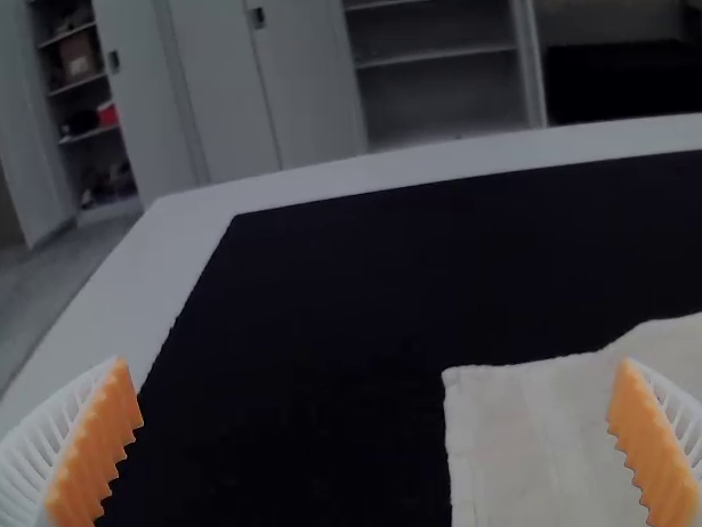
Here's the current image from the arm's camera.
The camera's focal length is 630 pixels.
farther-by pixel <594, 189> vs pixel <514, 511> ... 0.421 m
farther-by pixel <239, 13> vs pixel <340, 407> ... 2.755 m
farther-by pixel <40, 121> vs pixel <198, 472> ... 3.053 m
pixel <72, 153> observed depth ... 3.787 m
d(pixel <239, 13>, pixel <594, 189>) ... 2.944 m
